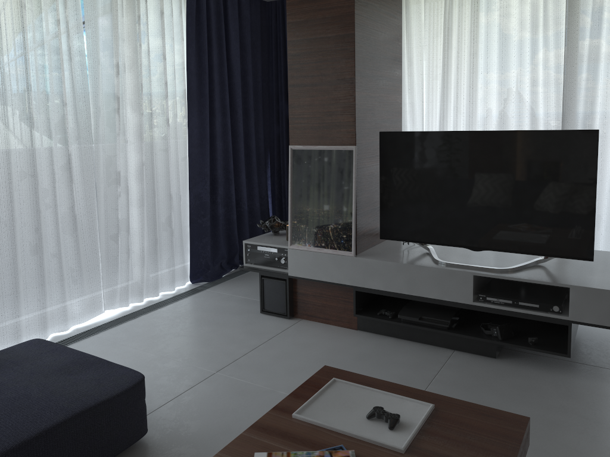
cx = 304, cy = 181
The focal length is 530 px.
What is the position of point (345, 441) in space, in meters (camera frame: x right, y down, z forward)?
(0.13, 0.83, 1.68)

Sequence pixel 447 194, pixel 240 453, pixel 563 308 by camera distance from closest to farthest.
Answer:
pixel 240 453 < pixel 563 308 < pixel 447 194

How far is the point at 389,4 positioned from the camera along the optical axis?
367 cm

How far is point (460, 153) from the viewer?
123 inches

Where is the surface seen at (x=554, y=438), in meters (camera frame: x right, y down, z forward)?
(1.06, 1.09, 2.23)

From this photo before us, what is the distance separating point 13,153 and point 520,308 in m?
3.08

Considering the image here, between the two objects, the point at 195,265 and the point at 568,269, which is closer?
the point at 568,269

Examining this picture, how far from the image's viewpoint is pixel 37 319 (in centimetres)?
332

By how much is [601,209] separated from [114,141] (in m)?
3.62

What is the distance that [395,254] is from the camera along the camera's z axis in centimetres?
336

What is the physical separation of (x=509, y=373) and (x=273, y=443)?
1.66m

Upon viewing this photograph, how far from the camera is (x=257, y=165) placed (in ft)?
17.3

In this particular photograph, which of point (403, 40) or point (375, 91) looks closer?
point (375, 91)

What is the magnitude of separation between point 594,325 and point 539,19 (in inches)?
96.1

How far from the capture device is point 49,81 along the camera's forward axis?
3.36m

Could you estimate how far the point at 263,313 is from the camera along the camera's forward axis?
148 inches

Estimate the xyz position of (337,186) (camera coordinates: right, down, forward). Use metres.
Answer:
(0.21, 0.03, 3.38)

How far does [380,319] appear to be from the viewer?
3.28 m

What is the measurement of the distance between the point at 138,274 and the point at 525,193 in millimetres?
2791

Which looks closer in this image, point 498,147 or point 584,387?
point 584,387

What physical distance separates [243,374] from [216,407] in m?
0.34

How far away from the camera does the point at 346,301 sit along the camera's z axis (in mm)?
3452

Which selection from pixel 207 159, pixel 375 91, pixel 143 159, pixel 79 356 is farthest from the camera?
pixel 207 159
